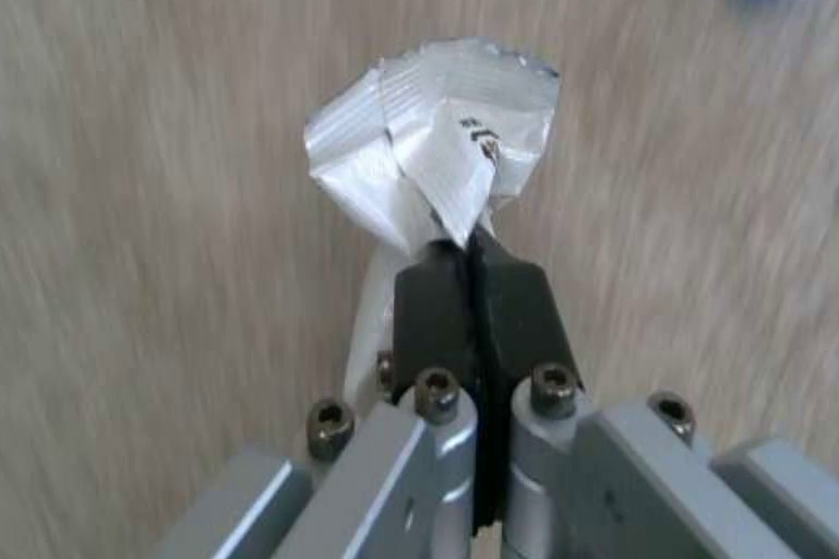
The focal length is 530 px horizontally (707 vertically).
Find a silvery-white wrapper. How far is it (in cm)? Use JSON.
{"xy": [436, 135], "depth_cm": 13.2}
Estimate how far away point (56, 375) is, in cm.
14.6
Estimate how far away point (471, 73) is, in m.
0.14
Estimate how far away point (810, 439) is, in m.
0.18
